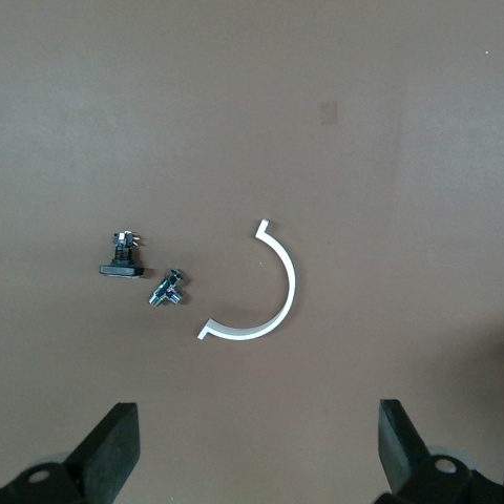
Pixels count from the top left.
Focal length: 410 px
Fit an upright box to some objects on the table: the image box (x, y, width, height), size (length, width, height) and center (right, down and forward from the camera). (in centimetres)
small metal connector: [100, 231, 44, 47], [6.2, 5.8, 2.3], [-18.2, 0.3, 59.2] cm
small metal connector: [149, 270, 35, 37], [5.9, 3.6, 1.5], [-11.6, 5.6, 59.5] cm

